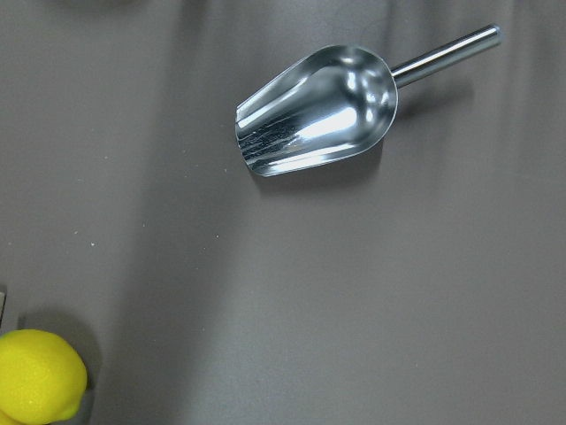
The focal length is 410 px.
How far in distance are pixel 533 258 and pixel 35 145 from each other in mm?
483

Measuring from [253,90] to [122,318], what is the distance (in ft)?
0.813

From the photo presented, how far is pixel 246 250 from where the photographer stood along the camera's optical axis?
0.384 metres

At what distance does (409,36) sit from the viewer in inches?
15.50

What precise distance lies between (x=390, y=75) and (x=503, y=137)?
0.441 ft

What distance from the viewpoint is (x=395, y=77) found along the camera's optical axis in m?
0.345

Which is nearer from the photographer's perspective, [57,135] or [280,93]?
[280,93]

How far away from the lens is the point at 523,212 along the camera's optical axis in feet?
1.252

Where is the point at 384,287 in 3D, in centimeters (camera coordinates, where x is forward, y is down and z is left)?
(38.0, 7.1, -9.3)

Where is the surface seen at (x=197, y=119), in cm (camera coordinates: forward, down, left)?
(39.2, -8.8, 8.3)

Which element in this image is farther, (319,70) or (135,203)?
(135,203)

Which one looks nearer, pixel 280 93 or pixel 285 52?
pixel 280 93

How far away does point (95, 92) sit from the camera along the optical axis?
395 millimetres

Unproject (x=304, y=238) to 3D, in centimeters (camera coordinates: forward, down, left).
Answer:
(38.4, 2.6, -1.9)

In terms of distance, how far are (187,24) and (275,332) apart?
1.007ft

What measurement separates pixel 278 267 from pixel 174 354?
12.5cm

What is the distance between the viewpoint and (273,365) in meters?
0.378

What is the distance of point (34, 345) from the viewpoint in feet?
1.108

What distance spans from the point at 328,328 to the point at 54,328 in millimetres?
256

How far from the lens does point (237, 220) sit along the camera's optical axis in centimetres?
38.6

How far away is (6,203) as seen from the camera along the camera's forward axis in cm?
39.0
